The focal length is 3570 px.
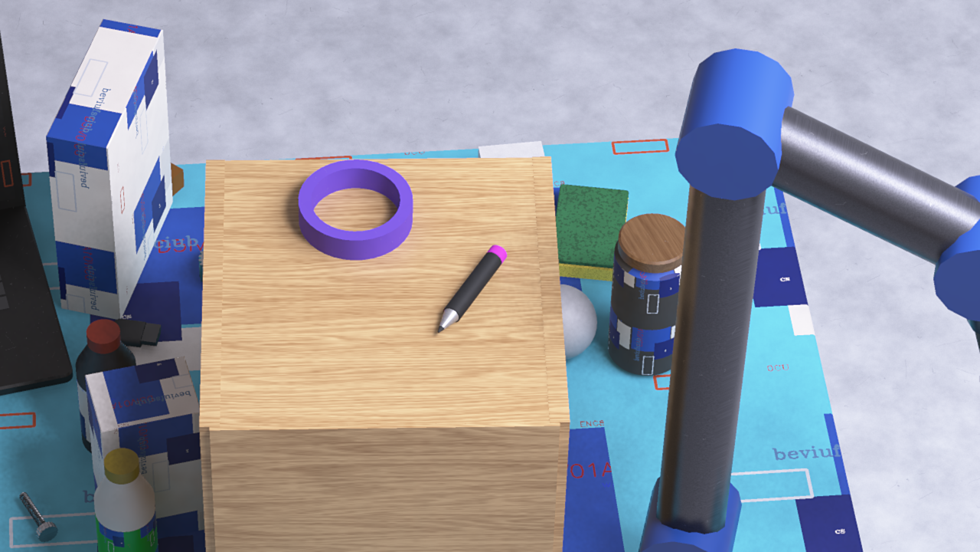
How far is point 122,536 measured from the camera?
3.083m

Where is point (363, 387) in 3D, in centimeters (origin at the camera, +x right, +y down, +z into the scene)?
(-10.4, 9.1, 291.4)

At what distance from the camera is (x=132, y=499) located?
306.3 cm

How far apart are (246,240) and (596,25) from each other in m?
1.614

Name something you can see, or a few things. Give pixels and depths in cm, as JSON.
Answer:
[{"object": "bolt", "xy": [44, 527], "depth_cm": 317.6}, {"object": "plug", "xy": [138, 333], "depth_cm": 335.2}]

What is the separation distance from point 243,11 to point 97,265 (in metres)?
1.293

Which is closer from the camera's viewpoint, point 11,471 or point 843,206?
point 843,206

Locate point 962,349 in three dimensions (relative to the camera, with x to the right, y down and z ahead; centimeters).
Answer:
(55.7, 8.7, 419.9)

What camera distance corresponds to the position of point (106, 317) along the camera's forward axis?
11.087 ft

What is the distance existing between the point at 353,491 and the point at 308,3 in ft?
5.715

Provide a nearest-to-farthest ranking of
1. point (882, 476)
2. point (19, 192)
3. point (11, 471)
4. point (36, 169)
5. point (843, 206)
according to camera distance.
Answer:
point (843, 206) < point (11, 471) < point (19, 192) < point (882, 476) < point (36, 169)

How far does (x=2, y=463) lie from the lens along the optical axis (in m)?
3.252

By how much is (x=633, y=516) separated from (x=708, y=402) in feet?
1.089

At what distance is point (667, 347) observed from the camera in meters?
3.316

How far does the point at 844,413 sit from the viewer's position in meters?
4.125

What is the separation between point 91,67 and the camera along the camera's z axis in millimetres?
3287

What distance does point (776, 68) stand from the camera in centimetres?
273.1

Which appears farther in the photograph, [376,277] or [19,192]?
[19,192]
